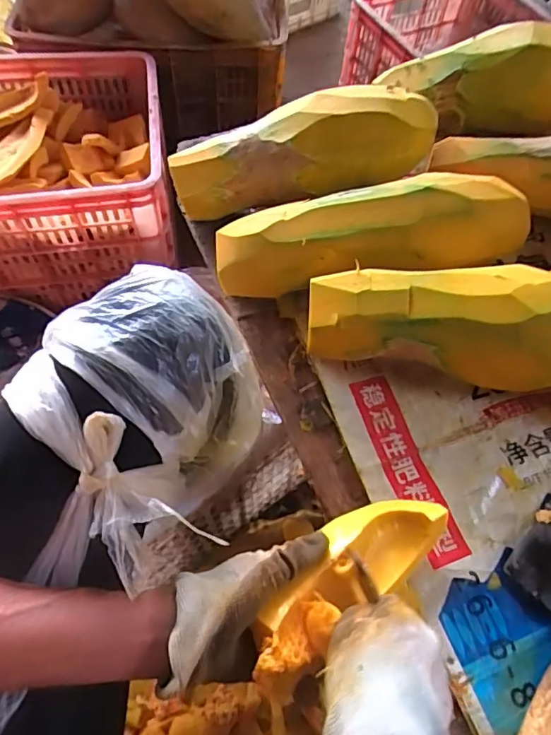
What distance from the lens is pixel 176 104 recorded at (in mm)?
1035

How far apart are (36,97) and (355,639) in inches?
37.92

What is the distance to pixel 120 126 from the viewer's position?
0.952 metres

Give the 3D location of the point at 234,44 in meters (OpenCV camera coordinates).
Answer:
(-0.070, -0.549, 0.882)

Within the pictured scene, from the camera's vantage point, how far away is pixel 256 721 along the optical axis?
62.4 centimetres

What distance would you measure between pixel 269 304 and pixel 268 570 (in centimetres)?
28.6

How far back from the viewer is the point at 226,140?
56.7 centimetres

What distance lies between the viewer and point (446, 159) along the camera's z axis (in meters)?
0.577

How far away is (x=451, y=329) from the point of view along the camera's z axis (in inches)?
17.74

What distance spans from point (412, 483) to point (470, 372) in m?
0.116

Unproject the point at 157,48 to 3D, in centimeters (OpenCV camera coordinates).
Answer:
(-21.2, -57.0, 92.7)

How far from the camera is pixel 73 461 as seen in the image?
0.338 meters

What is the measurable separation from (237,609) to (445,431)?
26.4 centimetres

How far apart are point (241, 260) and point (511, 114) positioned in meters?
0.410

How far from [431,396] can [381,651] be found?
0.859 ft

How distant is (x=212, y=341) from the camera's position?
0.374 m

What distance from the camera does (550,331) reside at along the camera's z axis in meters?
0.434

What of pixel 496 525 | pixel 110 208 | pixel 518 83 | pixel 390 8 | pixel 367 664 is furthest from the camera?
pixel 390 8

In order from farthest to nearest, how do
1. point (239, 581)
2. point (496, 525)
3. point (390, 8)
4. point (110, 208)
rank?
1. point (390, 8)
2. point (110, 208)
3. point (496, 525)
4. point (239, 581)

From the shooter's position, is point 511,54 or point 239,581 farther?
point 511,54

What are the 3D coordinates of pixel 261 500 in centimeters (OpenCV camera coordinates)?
(-1.9, 18.3, 71.8)

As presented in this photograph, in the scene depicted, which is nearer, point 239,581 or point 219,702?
point 239,581
